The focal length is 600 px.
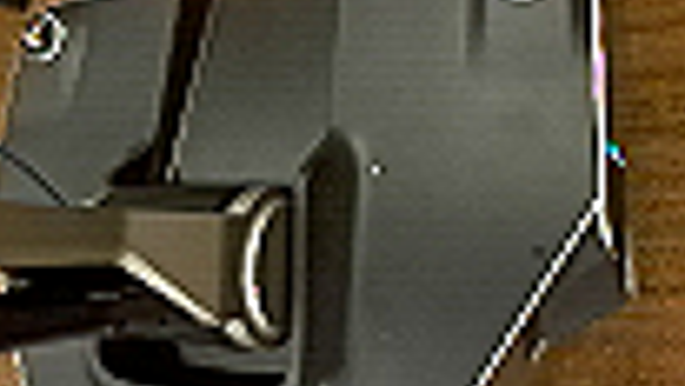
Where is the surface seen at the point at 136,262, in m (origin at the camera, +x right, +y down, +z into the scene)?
(-0.122, 0.041, 0.383)

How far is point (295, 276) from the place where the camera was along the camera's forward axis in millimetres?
470

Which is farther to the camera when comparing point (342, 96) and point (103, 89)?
point (103, 89)

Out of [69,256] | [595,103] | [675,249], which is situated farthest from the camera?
[675,249]

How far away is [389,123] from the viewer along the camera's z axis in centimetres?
49.6

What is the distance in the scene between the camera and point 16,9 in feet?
3.731

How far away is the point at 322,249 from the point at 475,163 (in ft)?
0.452

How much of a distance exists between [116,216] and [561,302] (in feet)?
1.052

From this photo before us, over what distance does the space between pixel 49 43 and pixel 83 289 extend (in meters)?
0.413

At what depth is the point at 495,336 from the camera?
0.428 meters

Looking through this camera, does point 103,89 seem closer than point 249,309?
No

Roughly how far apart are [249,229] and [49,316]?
0.136 m

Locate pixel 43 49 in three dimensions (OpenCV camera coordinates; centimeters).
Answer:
(-32.7, -16.0, 70.2)

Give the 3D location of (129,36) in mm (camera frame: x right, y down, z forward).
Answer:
(-223, -167, 662)

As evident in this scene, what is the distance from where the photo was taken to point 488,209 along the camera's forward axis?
0.448 m

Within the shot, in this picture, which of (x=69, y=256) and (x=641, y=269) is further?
(x=641, y=269)

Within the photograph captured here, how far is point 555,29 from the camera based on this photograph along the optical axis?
0.451m

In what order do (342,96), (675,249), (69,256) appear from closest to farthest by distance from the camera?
(69,256) → (342,96) → (675,249)

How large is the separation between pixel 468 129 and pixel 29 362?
1.586 feet

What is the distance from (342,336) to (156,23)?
389mm

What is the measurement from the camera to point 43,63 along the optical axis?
2.327ft

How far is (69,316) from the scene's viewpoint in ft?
1.175

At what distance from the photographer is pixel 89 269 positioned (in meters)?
0.408
